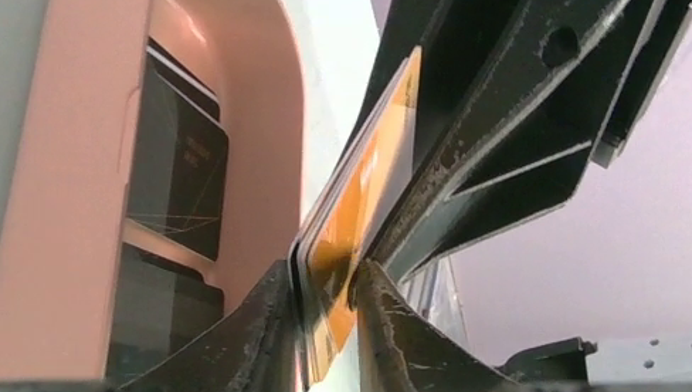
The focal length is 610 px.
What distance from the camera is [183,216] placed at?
0.211 meters

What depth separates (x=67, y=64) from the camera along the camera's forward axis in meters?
0.158

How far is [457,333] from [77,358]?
62.7 cm

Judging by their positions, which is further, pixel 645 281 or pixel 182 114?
pixel 645 281

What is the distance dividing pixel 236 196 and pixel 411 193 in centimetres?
10.6

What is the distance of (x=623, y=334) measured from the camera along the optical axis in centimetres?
74.4

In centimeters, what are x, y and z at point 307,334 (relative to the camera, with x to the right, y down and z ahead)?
(-0.9, 3.3, 14.5)

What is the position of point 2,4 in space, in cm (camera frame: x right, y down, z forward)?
(-9.4, -5.2, 16.3)

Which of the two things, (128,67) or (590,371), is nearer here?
(128,67)

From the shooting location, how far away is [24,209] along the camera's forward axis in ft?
0.483

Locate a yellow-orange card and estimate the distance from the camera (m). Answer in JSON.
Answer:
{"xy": [369, 175], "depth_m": 0.138}

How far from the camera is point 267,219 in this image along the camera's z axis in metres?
0.233

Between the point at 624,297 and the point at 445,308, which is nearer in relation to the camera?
the point at 445,308

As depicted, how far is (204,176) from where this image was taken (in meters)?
0.226

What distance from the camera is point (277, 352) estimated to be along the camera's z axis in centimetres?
9.8

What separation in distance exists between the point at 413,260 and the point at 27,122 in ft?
0.356

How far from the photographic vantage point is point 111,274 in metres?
0.131

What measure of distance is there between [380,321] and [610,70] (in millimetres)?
101
